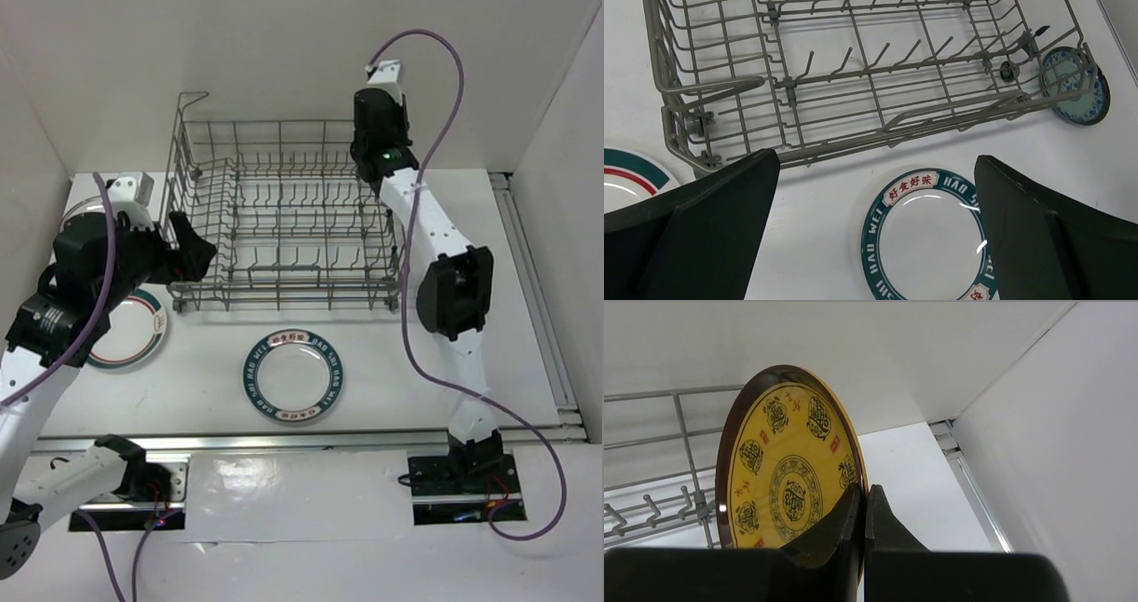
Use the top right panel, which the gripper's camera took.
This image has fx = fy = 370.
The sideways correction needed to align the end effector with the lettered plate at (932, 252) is 62mm to the right.
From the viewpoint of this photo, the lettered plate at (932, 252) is 479mm away.
